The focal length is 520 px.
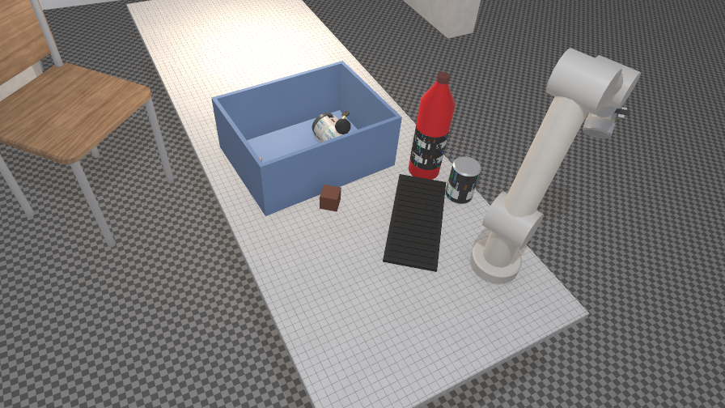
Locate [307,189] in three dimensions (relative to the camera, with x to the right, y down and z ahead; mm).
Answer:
(-141, -36, 1337)

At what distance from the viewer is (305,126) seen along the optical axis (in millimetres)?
1562

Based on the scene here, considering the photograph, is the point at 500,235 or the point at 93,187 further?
the point at 93,187

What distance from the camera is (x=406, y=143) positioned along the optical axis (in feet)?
5.068

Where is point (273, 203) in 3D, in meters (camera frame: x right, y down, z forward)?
(-0.223, -0.001, 1.298)

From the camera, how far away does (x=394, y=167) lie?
147.1 cm

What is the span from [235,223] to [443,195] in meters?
0.545

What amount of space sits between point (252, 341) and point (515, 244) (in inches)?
39.72

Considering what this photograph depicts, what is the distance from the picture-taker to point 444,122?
1299mm

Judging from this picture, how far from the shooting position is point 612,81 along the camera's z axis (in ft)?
2.998

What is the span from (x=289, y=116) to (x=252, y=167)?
0.328 meters

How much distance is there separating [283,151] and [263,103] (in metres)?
0.145

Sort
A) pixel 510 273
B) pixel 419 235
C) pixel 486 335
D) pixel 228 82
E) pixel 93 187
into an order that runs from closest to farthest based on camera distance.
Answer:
pixel 486 335 → pixel 510 273 → pixel 419 235 → pixel 228 82 → pixel 93 187

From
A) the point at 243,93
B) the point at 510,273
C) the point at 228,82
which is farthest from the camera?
the point at 228,82

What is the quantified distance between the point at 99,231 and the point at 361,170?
120.3 cm

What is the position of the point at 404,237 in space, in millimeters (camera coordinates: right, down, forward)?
(104, 82, 1275)

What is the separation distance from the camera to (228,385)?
1637mm

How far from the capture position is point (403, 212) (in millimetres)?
1332

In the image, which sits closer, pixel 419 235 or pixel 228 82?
pixel 419 235

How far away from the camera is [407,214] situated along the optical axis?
4.353 feet

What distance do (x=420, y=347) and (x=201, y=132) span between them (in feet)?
2.921

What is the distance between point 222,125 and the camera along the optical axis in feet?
4.440
